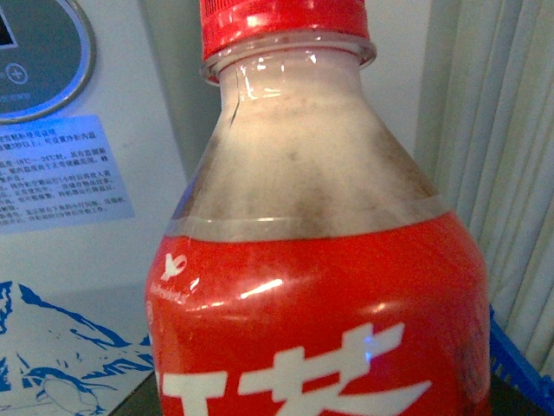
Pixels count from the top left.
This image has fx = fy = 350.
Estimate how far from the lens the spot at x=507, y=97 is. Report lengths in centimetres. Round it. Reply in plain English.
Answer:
The spot at x=507, y=97 sits 46 cm from the camera.
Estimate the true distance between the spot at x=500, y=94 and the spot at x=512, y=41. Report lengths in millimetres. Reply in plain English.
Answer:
Between the spot at x=500, y=94 and the spot at x=512, y=41, the distance is 67 mm.
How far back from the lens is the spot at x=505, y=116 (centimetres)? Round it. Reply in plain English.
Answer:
The depth of the spot at x=505, y=116 is 47 cm.
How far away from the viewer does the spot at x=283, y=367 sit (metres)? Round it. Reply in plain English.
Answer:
In this image, the depth of the spot at x=283, y=367 is roughly 0.06 m.
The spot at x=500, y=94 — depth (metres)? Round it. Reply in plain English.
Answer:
From the viewpoint of this photo, the spot at x=500, y=94 is 0.47 m away.
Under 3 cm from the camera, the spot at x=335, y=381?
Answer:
no
